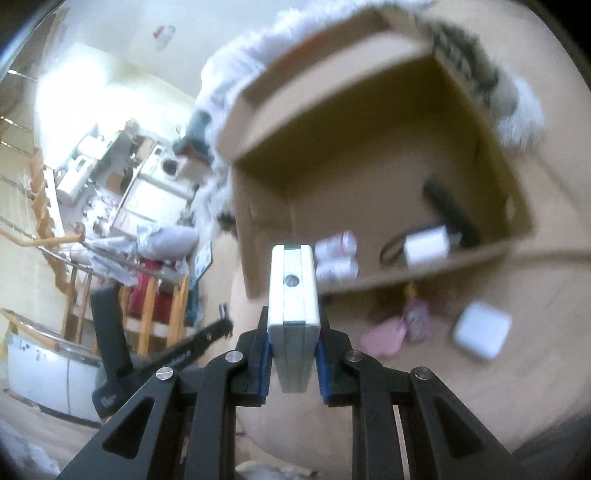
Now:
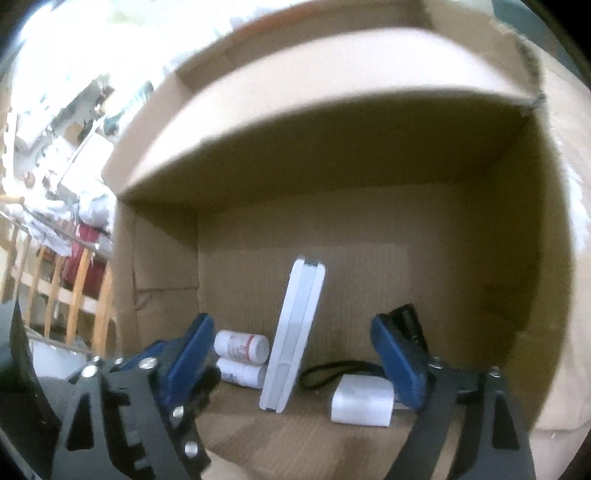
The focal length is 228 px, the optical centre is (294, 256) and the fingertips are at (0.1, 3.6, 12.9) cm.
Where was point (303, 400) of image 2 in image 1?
[387, 270]
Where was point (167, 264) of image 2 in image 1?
[270, 208]
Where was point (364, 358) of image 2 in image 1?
[418, 228]
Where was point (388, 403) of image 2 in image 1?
[443, 235]
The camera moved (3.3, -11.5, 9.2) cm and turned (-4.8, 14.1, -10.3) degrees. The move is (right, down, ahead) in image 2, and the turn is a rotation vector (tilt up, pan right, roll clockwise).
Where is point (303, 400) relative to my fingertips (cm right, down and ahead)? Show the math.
Same point in image 1: (387, 270)
Lens distortion: too large to triangulate
Estimated depth ≈ 16.3 cm
Right of the camera ≈ 0.8 cm
Down from the camera ≈ 12.1 cm
From the fingertips = (right, down, depth) - fingertips = (0.8, 12.1, 16.3) - (0.1, 3.6, 12.9) = (0.7, 8.5, 3.4) cm
Would the fingertips close on that exact spot? no
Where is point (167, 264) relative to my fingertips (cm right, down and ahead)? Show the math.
Same point in image 1: (270, 208)
Lens distortion: significant, but it mostly cancels in the depth
With the camera's turn undone = (270, 208) rotated by (4.8, -14.1, 10.3) degrees = (221, 175)
Parallax in y = 175 - 264 = -89 px
Pixels from centre = 175 - 256 = -81 px
Depth = (focal length × move down - pixels from centre × move ahead) / parallax = (228 × (-11.5) - (-81) × 9.2) / (-89) = (-2622 - (-745.2)) / (-89) = -1876.8 / (-89) = 21.1 cm
Right of the camera ≈ -13.2 cm
Down from the camera ≈ 0.9 cm
From the fingertips = (right, down, depth) - fingertips = (-13.2, 0.9, 21.1) - (0.1, 3.6, 12.9) = (-13.3, -2.7, 8.2) cm
Would the fingertips close on that exact spot? no
